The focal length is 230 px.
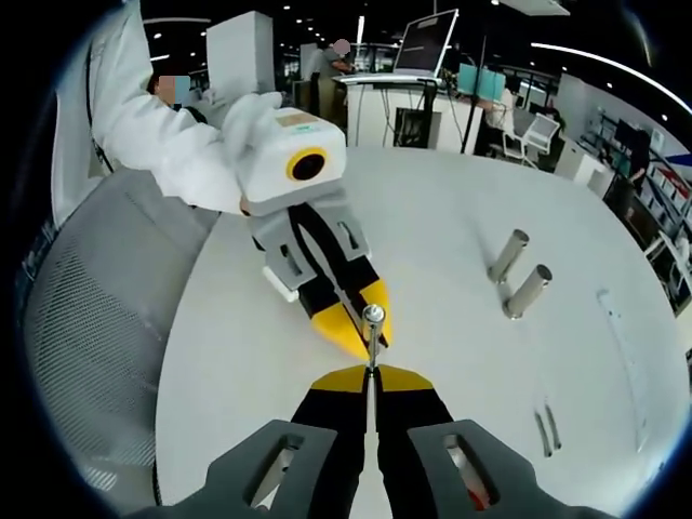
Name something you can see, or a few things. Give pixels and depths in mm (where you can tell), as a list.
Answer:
- cotter pin (372, 353)
- held pin (374, 315): 129 mm

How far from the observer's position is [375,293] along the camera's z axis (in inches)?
6.35

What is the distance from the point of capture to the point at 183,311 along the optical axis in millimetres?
189

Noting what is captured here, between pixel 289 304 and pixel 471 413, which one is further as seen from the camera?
pixel 289 304

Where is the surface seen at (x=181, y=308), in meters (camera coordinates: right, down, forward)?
(-0.197, 0.048, 0.191)

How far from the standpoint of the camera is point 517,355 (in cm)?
16.9

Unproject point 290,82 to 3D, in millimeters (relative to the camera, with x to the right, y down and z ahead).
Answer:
(-1478, -3805, 3496)

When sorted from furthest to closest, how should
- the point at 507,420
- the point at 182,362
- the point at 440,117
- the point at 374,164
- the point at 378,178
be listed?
the point at 440,117, the point at 374,164, the point at 378,178, the point at 182,362, the point at 507,420

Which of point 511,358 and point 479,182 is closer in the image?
point 511,358

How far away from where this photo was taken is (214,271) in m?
0.227

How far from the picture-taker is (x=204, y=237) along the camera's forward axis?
0.882 ft

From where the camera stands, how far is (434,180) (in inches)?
14.70

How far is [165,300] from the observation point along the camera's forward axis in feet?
0.654

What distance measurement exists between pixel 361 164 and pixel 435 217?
189 mm

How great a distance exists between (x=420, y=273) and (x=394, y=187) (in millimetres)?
173

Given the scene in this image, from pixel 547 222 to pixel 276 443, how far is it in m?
0.481

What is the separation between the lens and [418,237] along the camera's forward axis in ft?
0.885

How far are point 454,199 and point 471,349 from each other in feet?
0.803
